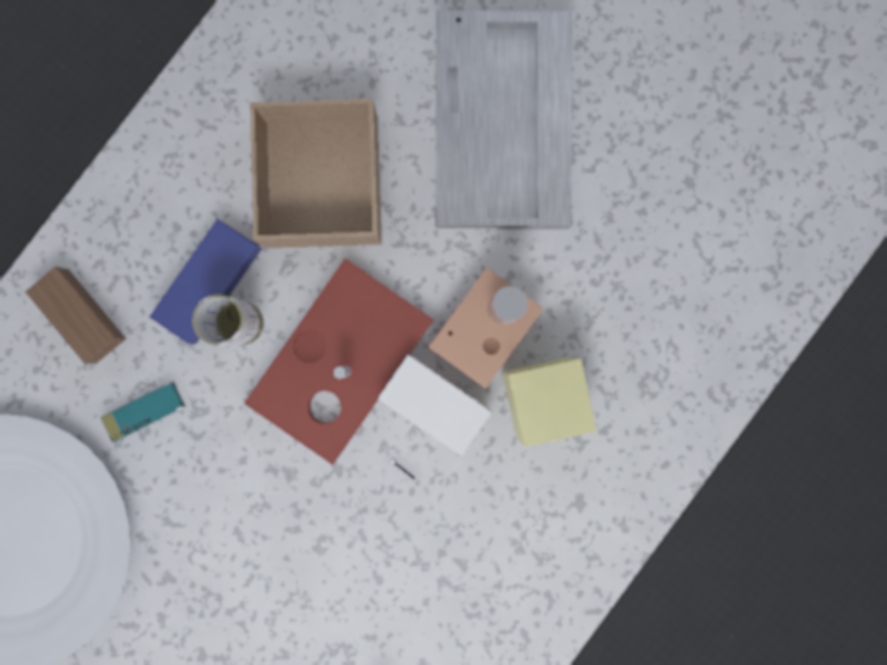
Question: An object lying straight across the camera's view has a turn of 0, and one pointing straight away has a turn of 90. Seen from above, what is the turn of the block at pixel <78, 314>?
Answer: approximately 50 degrees

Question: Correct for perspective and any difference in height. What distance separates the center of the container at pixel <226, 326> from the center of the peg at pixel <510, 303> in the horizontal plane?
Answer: approximately 242 mm

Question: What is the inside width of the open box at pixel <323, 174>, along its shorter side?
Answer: approximately 101 mm

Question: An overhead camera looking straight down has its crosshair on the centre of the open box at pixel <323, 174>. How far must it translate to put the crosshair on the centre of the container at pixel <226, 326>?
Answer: approximately 153 mm

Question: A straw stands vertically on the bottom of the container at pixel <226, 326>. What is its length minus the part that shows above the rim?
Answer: approximately 63 mm

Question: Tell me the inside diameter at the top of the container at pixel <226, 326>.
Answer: approximately 38 mm

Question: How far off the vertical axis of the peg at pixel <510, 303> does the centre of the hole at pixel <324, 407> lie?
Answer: approximately 185 mm

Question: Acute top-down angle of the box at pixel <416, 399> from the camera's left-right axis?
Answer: approximately 34 degrees

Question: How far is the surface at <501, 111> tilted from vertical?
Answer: approximately 90 degrees

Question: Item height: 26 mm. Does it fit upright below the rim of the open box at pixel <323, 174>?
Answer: yes

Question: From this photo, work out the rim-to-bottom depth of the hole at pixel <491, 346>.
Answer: approximately 8 mm

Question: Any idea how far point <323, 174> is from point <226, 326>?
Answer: approximately 169 mm

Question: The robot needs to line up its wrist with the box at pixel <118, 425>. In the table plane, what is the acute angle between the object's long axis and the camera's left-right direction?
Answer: approximately 27 degrees

